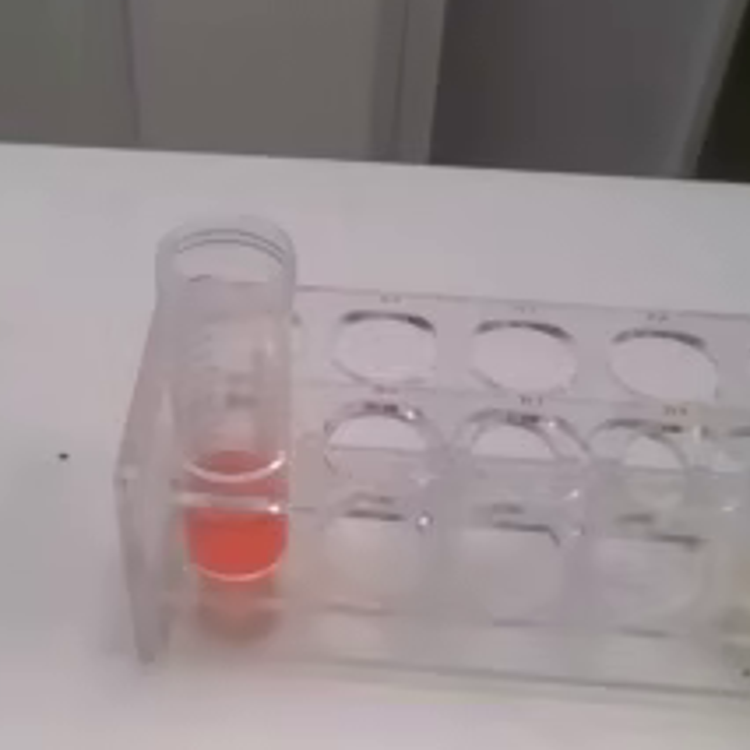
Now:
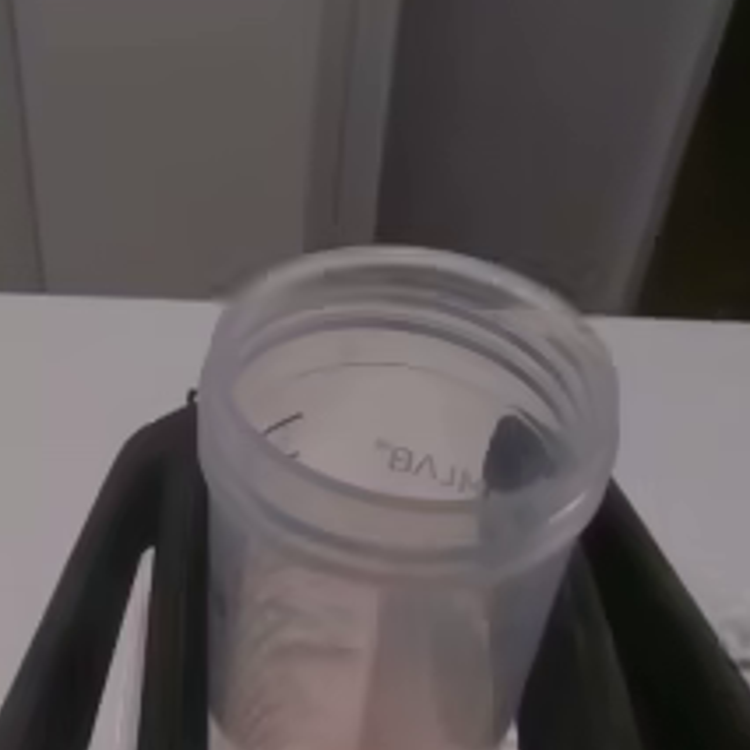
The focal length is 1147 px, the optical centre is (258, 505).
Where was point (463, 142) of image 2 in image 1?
[527, 75]
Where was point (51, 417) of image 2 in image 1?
[135, 229]
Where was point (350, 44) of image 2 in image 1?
out of view
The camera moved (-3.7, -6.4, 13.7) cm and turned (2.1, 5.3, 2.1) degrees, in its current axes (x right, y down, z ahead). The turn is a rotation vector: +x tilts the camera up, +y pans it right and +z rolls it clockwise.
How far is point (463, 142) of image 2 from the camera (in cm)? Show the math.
Match in image 1: (527, 75)
Lens distortion: small
Corrected for the turn = (527, 75) rotated by (-2.1, -5.3, -2.1) degrees = (400, 122)
Shift in x = 400 - 463 = -63 px
Pixels from centre = 400 - 258 = 142 px
Depth = (focal length * move right - pixels from centre * move ahead) / shift = (1147 * (-3.7) - 142 * 13.7) / (-63) = (-4243.9 - 1945.4) / (-63) = -6189.3 / (-63) = 98.2 cm
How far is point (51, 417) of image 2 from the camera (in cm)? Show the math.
Match in image 1: (135, 229)
Lens distortion: small
Corrected for the turn = (135, 229) rotated by (-2.1, -5.3, -2.1) degrees = (18, 276)
Shift in y = 276 - 417 = -141 px
Pixels from centre = 276 - 505 = -229 px
Depth = (focal length * move down - pixels from centre * move ahead) / shift = (1147 * (-6.4) - (-229) * 13.7) / (-141) = (-7340.8 - (-3137.3)) / (-141) = -4203.5 / (-141) = 29.8 cm
